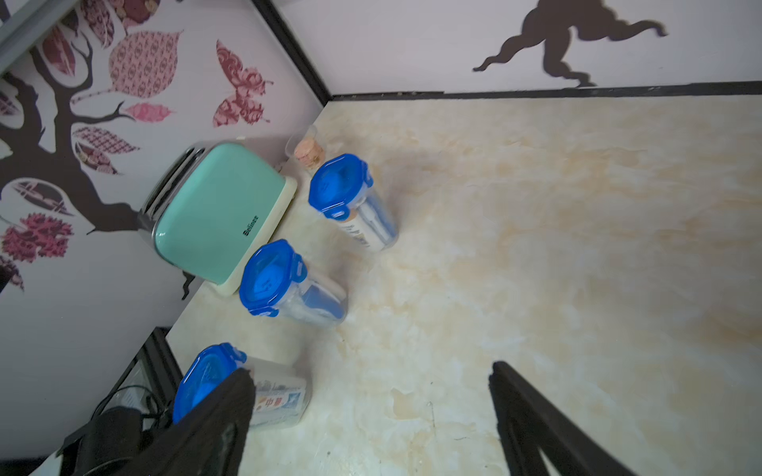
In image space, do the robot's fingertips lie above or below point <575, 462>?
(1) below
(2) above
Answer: 2
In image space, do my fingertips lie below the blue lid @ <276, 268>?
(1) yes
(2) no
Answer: 1
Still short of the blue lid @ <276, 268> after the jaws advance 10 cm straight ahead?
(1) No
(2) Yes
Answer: 2
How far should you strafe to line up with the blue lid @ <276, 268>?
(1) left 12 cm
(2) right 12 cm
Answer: 1
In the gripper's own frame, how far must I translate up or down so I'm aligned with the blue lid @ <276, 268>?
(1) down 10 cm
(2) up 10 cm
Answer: 1
